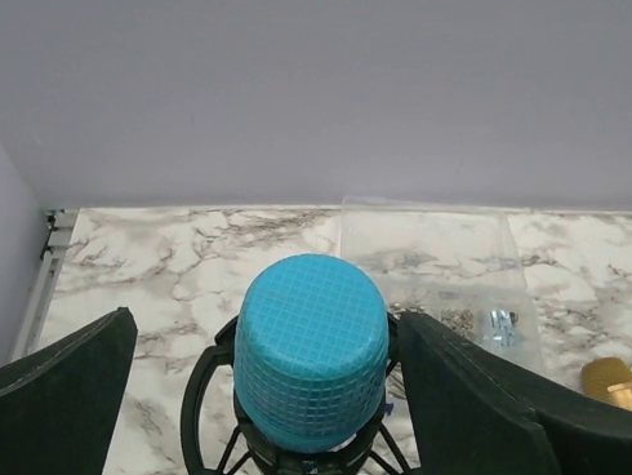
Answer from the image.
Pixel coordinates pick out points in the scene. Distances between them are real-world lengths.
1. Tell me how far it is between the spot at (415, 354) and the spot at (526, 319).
47.4cm.
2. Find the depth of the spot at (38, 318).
52.9cm.
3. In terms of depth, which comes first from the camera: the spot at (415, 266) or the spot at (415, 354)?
The spot at (415, 354).
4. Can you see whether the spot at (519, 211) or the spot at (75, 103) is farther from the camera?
The spot at (519, 211).
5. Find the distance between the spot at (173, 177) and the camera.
60.6cm.
